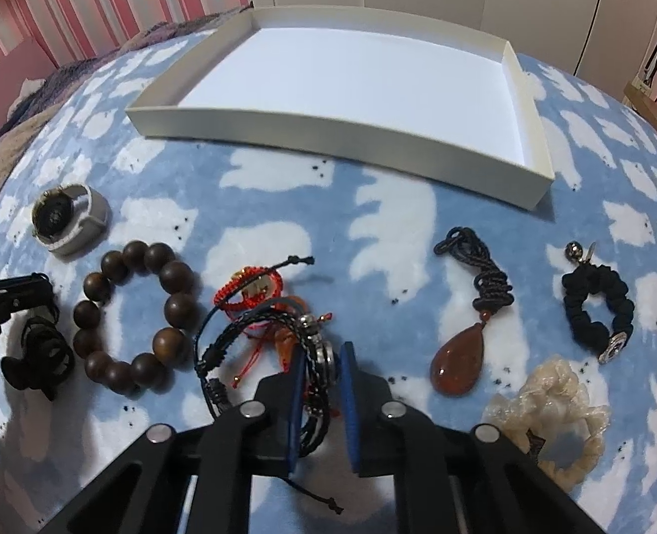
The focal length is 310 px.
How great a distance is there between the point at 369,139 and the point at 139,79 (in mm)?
323

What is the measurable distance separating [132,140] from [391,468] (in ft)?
0.992

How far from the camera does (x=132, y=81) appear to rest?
27.6cm

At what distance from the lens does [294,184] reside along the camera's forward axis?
0.183 meters

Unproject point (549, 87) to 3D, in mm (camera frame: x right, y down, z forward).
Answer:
(257, -207, 238)

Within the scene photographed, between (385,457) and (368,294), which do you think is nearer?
(385,457)

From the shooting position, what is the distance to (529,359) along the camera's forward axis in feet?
0.428

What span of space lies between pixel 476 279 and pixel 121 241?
0.723ft

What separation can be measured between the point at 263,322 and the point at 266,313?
0.045 ft

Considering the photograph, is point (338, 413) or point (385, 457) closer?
point (385, 457)

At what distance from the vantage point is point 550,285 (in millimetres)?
147

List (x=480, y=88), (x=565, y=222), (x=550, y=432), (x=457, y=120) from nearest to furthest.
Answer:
(x=550, y=432)
(x=565, y=222)
(x=457, y=120)
(x=480, y=88)

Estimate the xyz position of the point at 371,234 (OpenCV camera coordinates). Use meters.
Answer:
(0.023, -0.018, 0.165)

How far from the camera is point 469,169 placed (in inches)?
6.33

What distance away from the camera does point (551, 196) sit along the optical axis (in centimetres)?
17.4

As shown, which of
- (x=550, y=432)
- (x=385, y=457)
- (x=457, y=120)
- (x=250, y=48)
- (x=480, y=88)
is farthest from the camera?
(x=250, y=48)

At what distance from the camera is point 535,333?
136mm

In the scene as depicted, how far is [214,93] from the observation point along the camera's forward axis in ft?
0.787

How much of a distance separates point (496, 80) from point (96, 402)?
0.428 m

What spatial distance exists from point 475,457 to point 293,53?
34.9 cm

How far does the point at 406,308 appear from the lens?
14.7 cm

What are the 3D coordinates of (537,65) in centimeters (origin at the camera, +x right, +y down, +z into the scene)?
(27.5, -26.4, 26.3)

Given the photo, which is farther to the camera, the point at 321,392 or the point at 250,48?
the point at 250,48
